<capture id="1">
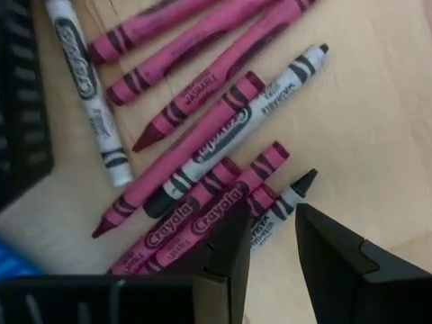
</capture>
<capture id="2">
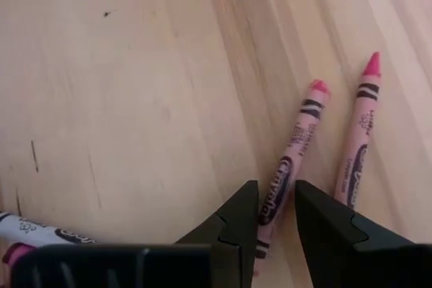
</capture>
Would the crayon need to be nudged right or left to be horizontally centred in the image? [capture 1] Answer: Right.
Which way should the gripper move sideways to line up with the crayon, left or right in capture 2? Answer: Right.
